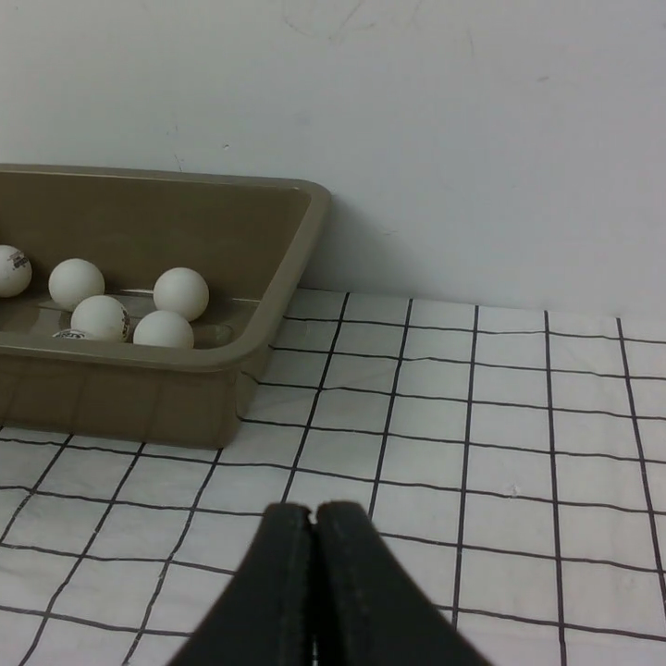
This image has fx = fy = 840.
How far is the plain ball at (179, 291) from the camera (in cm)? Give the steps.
Actual size ≈ 4.0 cm
Opposite edges: (156, 282), (208, 302)
Size in pixels = sqrt((208 - 156)^2 + (302 - 282)^2) = 56 px
Distance = focal length * actual size / size in pixels = 840 * 4.0 / 56 = 60.0 cm
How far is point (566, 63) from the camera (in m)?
0.51
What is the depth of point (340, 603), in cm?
8.9
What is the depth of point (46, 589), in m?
0.42
